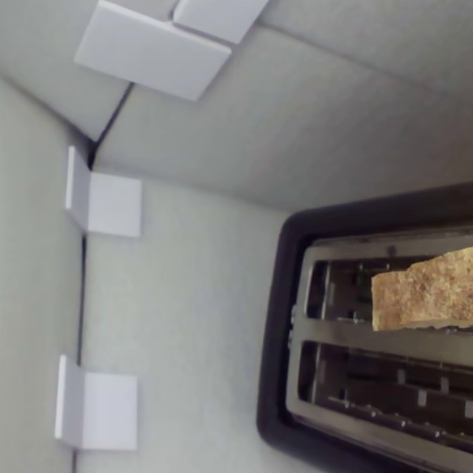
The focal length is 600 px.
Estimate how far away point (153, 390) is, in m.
0.620
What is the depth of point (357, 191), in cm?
76.7
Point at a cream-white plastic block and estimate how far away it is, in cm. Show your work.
Pixel: (136, 48)
Edges: (85, 30), (216, 74)
Size in the image = √((216 - 85)² + (74 - 30)²) = 138 px
Physical size ≈ 13.0 cm
Distance from the camera = focal length × physical size / size in the image = 600 × 13.0 / 138 = 56.5 cm
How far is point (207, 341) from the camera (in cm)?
66.8
